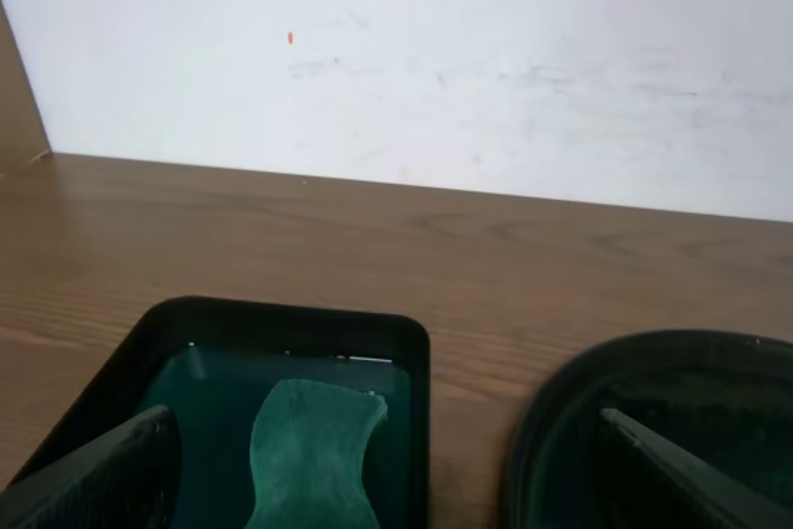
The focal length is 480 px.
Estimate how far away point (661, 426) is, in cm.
30.0
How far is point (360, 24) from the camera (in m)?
0.53
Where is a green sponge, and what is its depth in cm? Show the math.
Pixel: (317, 419)
Edges: (250, 452), (361, 460)
Size in pixels = sqrt((361 - 250)^2 + (460 - 452)^2) = 111 px
True size: about 5.7 cm
Distance = focal length * true size / size in pixels = 480 * 5.7 / 111 = 24.6 cm
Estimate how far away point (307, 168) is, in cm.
62.8
